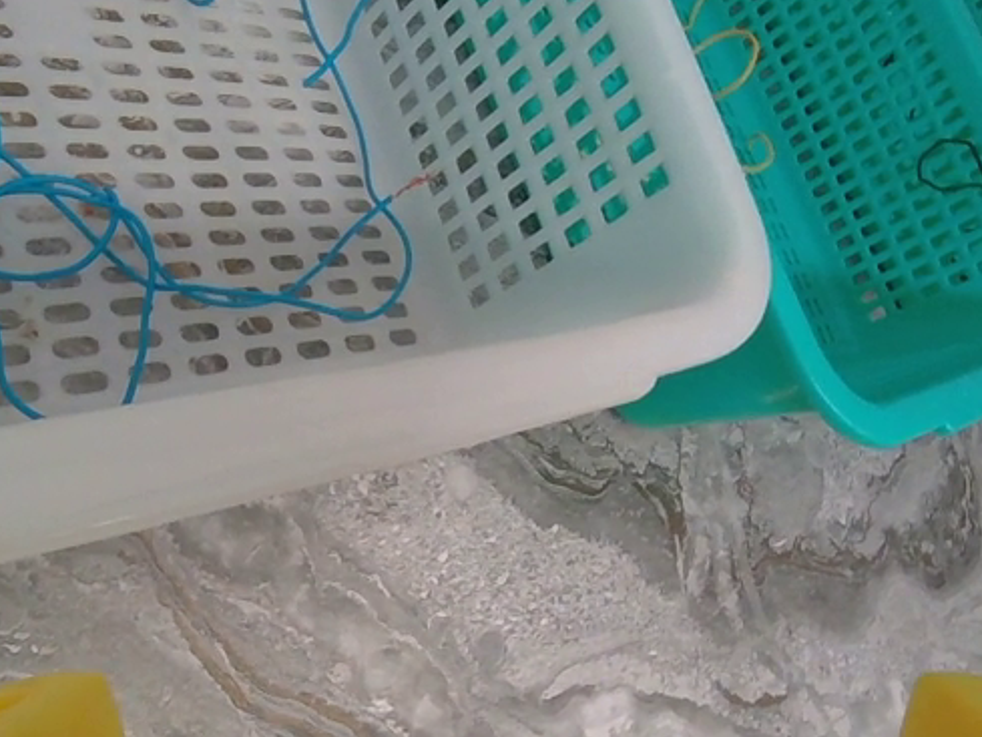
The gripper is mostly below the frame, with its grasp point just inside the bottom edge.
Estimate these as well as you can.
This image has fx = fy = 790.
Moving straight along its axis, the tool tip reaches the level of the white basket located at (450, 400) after 53 mm.
